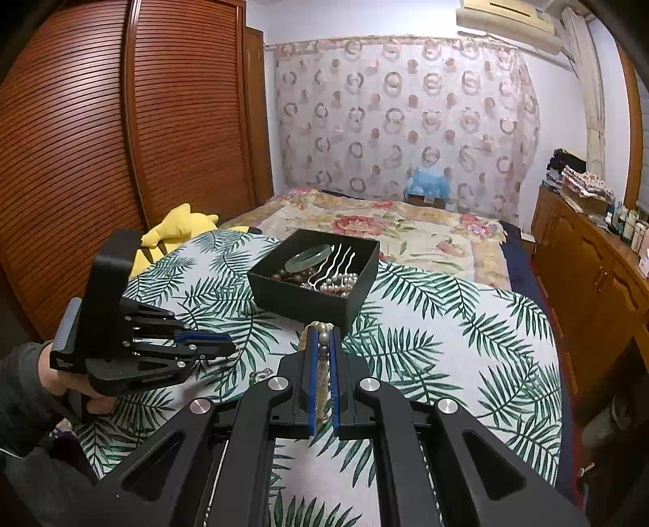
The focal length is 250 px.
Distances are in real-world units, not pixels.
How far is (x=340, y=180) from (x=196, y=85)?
1.55 meters

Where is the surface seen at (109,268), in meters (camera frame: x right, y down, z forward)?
(-0.130, -0.003, 0.110)

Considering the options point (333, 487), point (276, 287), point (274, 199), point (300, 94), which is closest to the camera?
point (333, 487)

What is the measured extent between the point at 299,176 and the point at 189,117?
1.51m

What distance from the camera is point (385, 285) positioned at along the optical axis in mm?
344

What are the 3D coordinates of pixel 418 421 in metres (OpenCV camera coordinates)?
(0.030, 0.047, 0.065)

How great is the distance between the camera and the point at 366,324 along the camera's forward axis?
28.7 cm

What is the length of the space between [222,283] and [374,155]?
1950 mm

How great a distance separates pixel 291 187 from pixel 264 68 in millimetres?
1307

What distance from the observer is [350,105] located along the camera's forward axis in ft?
5.74

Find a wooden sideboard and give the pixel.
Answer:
[587,260]

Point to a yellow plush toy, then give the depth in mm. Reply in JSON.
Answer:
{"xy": [177, 226], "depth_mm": 711}

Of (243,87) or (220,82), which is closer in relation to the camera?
(220,82)

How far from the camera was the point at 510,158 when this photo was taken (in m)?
1.39

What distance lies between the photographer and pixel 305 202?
145.5cm

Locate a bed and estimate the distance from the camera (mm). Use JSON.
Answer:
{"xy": [385, 226], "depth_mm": 1191}

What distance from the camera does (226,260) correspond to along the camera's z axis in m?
0.42

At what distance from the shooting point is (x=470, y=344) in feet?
0.80

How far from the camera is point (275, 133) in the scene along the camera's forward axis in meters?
2.15

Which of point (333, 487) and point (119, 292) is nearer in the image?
point (119, 292)
